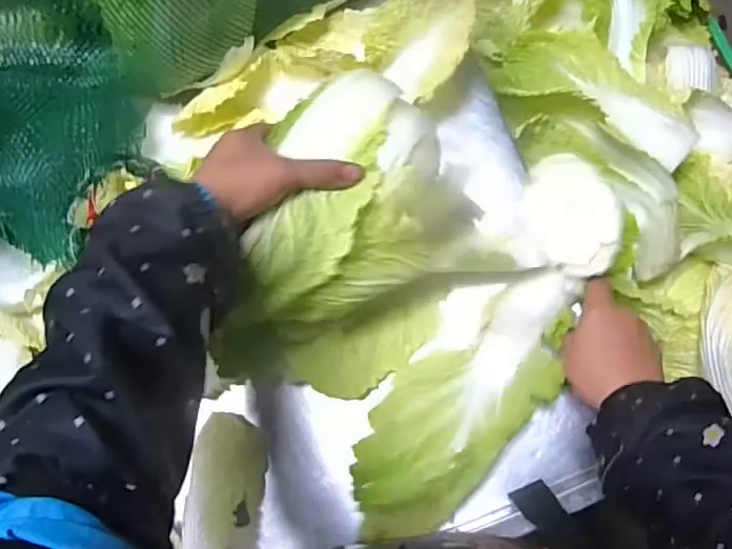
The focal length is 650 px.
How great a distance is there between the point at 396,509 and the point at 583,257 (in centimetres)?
25.1

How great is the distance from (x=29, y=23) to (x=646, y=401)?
0.602m

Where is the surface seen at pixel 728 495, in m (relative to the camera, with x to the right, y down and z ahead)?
(0.211, 0.136, 0.326)

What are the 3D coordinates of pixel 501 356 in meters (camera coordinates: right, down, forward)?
(0.108, 0.066, 0.513)

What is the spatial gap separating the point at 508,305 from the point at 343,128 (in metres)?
0.200

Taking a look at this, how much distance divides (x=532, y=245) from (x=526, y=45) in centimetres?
28.6

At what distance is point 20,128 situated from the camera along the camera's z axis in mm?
517

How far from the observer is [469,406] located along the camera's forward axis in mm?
507

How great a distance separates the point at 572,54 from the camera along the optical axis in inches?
27.33

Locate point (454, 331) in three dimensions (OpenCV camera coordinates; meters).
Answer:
(0.073, 0.047, 0.532)

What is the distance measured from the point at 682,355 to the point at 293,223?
486 millimetres

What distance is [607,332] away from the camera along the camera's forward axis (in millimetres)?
462

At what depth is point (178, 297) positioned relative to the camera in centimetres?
34.2

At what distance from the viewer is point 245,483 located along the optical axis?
0.525m

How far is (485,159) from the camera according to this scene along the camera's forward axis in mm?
580

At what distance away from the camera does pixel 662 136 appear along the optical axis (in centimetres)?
65.4

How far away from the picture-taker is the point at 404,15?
542 millimetres
